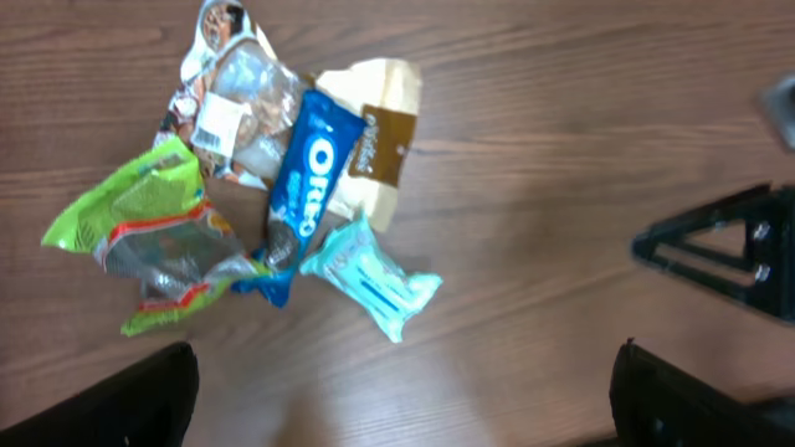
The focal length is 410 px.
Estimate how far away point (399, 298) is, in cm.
38.1
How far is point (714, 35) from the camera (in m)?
0.493
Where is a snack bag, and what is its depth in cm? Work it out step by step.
Location: (144, 222)
Edges: (106, 179), (190, 314)
Size in the image = √((190 - 106)² + (314 - 179)²) = 159 px
Actual size ≈ 12.7 cm
Distance = focal length · actual size / size in the image = 410 · 12.7 / 159 = 32.7 cm
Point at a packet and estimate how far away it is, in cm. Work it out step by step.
Location: (349, 262)
Edges: (327, 239), (420, 309)
Size in the image = √((420 - 327)² + (309 - 239)²) = 116 px
Actual size ≈ 11.2 cm
Distance = focal length · actual size / size in the image = 410 · 11.2 / 116 = 39.6 cm
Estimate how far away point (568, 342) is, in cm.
46.8
